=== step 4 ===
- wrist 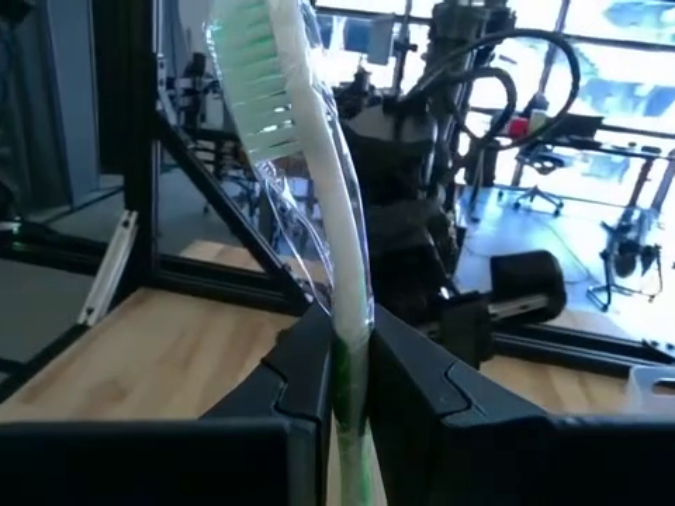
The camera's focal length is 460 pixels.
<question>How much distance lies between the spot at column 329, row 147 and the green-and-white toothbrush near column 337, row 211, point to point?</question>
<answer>Looks like 0.01 metres.</answer>
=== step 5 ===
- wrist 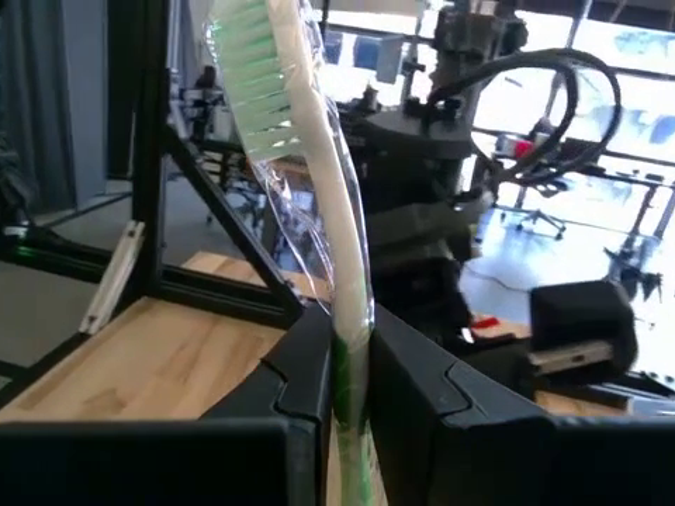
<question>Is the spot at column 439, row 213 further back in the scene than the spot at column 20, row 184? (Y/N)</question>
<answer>N.</answer>
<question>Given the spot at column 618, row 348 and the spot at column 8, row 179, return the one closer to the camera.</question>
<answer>The spot at column 618, row 348, it seems.</answer>
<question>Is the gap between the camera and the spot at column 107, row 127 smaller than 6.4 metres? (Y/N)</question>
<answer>Y.</answer>
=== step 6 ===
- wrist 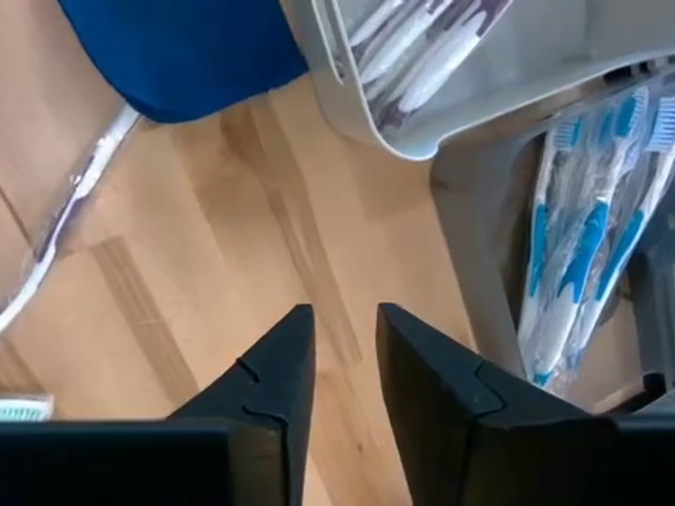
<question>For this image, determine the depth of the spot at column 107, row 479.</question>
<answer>Its depth is about 0.03 metres.</answer>
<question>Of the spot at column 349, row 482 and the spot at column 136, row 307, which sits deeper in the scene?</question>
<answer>The spot at column 349, row 482.</answer>
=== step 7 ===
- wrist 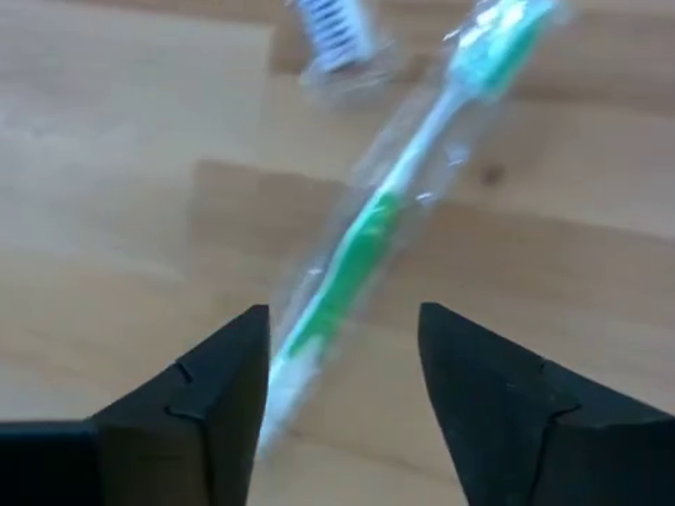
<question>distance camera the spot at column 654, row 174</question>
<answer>I'd estimate 0.13 metres.</answer>
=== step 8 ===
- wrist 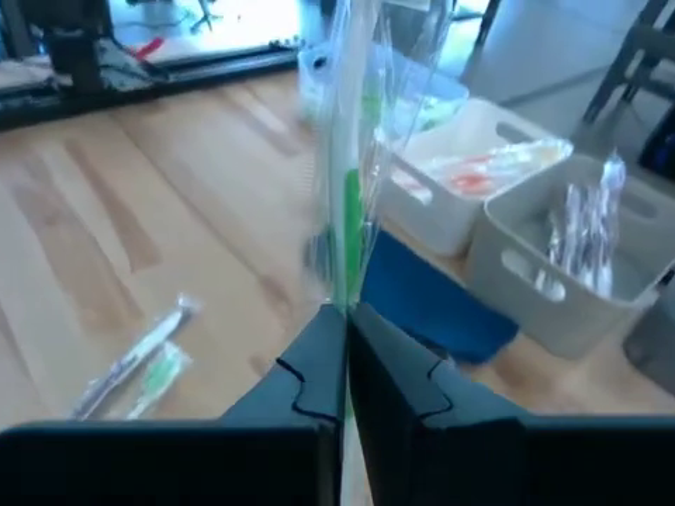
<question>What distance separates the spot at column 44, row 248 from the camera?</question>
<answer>I'd estimate 0.39 metres.</answer>
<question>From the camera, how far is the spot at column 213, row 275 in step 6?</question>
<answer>I'd say 0.26 metres.</answer>
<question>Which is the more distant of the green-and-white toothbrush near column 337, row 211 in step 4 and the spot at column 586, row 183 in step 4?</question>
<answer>The spot at column 586, row 183 in step 4 is the more distant one.</answer>
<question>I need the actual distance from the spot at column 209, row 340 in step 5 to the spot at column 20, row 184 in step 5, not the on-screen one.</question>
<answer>Around 0.38 metres, point to point.</answer>
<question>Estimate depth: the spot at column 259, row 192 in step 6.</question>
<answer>It's about 0.26 metres away.</answer>
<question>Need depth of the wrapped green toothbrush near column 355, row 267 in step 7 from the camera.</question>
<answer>I'd estimate 0.15 metres.</answer>
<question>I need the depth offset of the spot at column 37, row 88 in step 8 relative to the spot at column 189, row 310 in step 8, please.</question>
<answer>Depth difference is 0.17 metres.</answer>
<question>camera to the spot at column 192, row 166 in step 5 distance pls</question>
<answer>0.55 metres from the camera.</answer>
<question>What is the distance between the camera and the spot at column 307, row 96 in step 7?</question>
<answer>Somewhere near 0.14 metres.</answer>
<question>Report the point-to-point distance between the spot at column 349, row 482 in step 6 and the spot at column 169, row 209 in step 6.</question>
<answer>Straight line: 0.22 metres.</answer>
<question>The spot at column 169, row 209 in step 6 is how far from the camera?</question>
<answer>The depth is 0.24 metres.</answer>
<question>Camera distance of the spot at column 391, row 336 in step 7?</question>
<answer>About 0.15 metres.</answer>
